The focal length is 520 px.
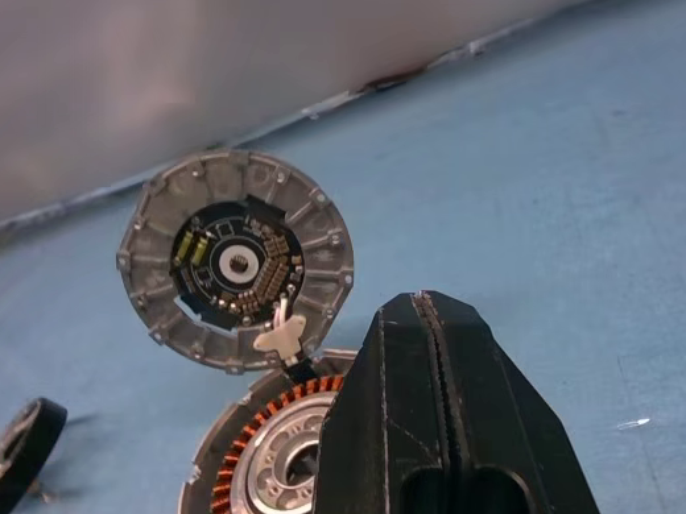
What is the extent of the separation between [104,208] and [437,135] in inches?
15.63

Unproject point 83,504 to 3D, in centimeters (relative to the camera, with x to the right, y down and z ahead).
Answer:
(-12.2, 11.7, 24.8)

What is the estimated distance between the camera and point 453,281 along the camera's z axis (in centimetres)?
25.0

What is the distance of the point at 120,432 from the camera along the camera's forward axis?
278mm

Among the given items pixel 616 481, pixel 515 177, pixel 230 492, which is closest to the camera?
pixel 616 481

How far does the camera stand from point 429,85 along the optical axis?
44.7 centimetres

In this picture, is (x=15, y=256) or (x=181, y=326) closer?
(x=181, y=326)

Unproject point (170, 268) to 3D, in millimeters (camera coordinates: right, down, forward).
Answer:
(-66, 4, 200)

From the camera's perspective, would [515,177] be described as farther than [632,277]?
Yes

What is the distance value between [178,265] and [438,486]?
16.0 cm

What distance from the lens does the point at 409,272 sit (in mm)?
270

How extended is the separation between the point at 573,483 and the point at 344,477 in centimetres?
2.7

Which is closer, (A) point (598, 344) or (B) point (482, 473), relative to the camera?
(B) point (482, 473)

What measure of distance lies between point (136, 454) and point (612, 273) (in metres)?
0.237

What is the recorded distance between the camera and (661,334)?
18.0 centimetres

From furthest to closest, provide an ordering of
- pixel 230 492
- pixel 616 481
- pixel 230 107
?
pixel 230 107 → pixel 230 492 → pixel 616 481

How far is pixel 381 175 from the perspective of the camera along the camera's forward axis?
1.194 ft

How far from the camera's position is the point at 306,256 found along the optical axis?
19.8 centimetres

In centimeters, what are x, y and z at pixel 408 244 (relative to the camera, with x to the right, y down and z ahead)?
(3.6, -0.7, 28.8)

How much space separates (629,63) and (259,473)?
0.326 m

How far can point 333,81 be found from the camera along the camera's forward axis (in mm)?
498

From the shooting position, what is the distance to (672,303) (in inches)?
7.37

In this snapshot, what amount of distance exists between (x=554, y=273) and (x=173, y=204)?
0.160 metres
